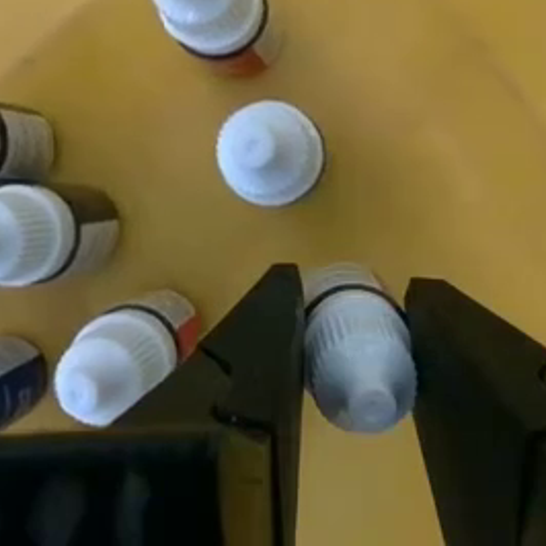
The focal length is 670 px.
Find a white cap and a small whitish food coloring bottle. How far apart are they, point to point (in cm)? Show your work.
White cap: pixel (269, 142), depth ≈ 9.7 cm
Small whitish food coloring bottle: pixel (134, 343), depth ≈ 10.9 cm
Offset across the image ≈ 4.0 cm
Depth offset = 10.9 − 9.7 = 1.2 cm
Straight-line distance = √(offset across the image² + depth offset²) = √(4.0² + 1.2²) = 4.2 cm
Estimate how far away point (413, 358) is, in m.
0.096
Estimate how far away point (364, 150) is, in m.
0.143
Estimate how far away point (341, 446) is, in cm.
14.4
